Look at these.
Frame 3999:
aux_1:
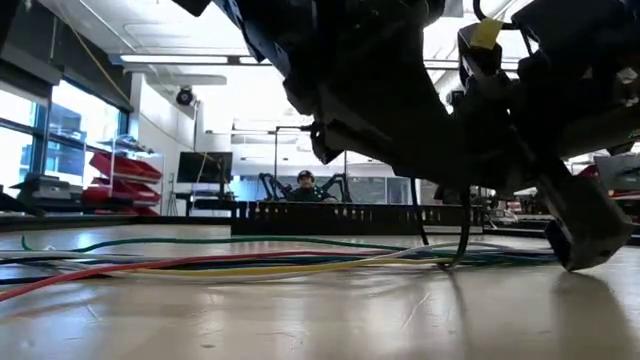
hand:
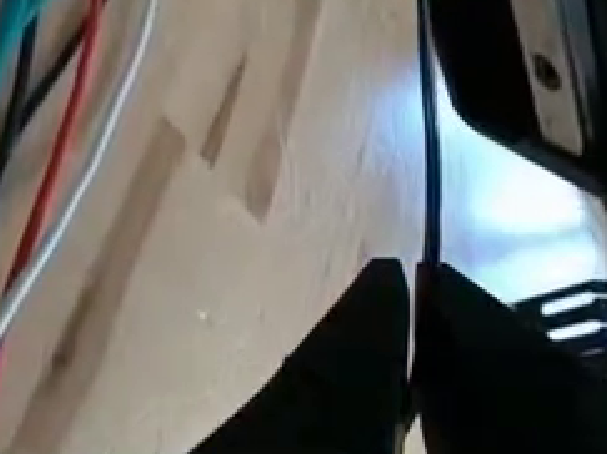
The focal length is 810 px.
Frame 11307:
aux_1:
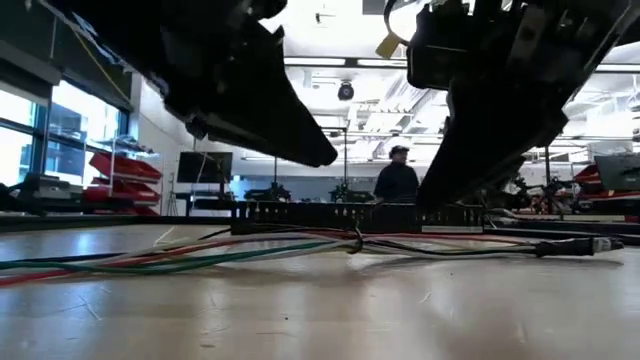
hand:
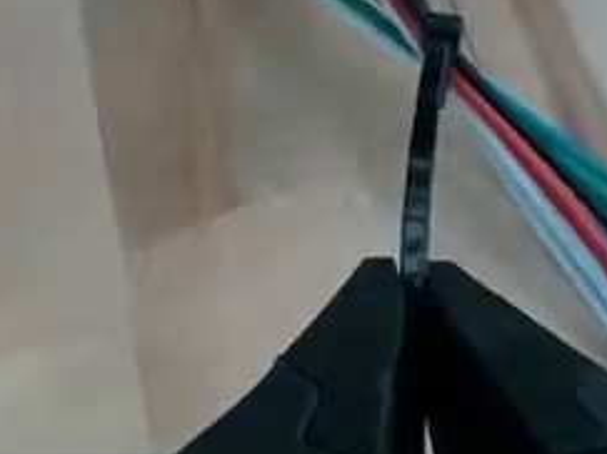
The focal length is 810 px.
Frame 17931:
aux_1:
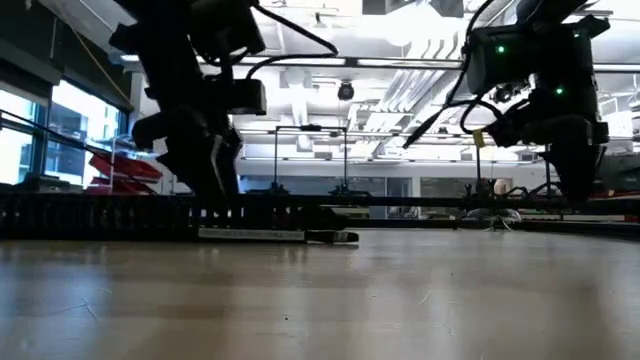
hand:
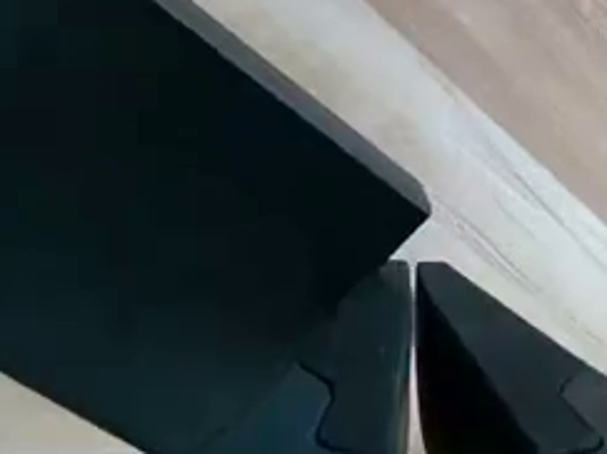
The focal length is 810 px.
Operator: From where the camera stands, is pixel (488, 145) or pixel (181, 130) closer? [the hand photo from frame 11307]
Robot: pixel (488, 145)
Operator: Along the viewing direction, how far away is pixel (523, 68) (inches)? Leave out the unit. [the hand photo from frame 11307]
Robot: 5.8
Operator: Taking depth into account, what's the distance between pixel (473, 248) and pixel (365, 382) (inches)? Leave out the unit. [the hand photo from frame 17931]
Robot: 3.5
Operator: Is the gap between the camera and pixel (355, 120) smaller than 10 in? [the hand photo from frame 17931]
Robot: Yes.
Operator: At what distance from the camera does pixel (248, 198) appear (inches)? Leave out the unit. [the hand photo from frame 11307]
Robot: 6.3
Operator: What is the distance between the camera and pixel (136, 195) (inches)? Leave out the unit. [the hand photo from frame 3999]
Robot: 6.8
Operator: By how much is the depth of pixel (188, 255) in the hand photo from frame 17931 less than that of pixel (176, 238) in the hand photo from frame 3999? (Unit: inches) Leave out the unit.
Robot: 1.7
